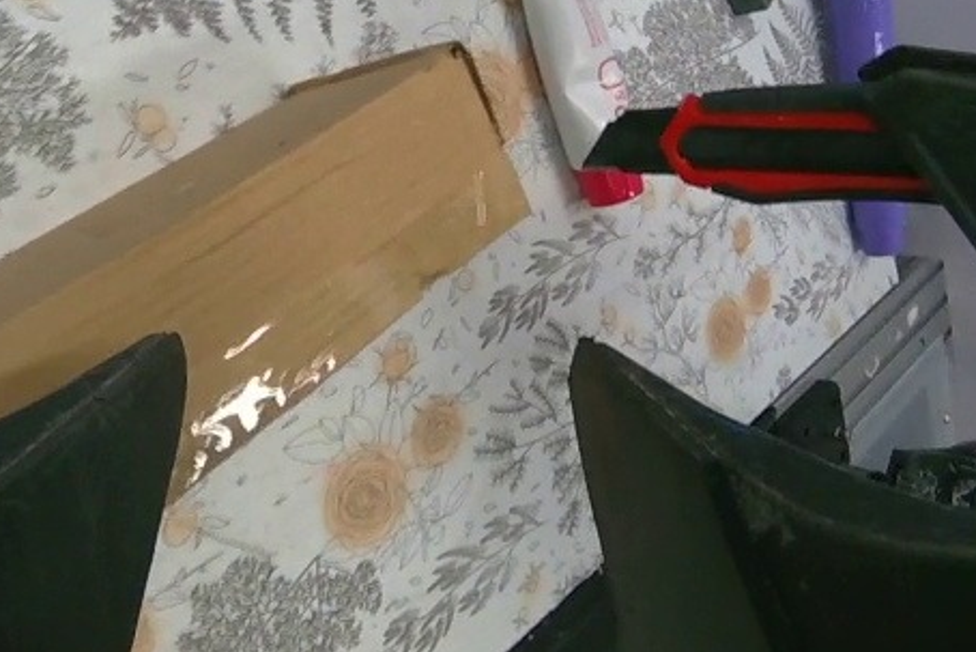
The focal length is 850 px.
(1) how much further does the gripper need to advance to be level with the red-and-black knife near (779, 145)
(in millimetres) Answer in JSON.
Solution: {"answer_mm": 86}
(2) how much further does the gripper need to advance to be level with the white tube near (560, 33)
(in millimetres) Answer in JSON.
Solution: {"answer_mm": 224}
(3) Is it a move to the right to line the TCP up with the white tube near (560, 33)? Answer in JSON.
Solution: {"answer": true}
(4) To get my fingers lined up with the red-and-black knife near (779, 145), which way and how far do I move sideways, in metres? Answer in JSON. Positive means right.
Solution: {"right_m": 0.107}
